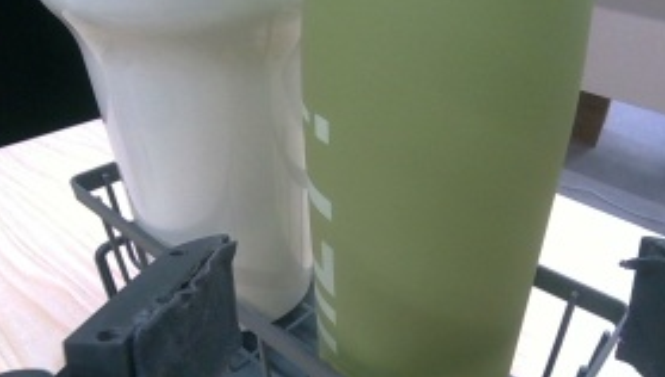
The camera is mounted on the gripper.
checking depth order, the green bottle at pixel [439, 180] or the spot at pixel [637, 146] nearer the camera? the green bottle at pixel [439, 180]
Give an estimate of the distance between the tumbler at pixel [189, 94] and the green bottle at pixel [439, 180]. about 10.0 cm
what is distance between the spot at pixel [322, 323] and the spot at pixel [120, 34] about 10.7 cm
Tell me which of the spot at pixel [537, 344] and the tumbler at pixel [189, 94] sits nearer to the lens. the tumbler at pixel [189, 94]
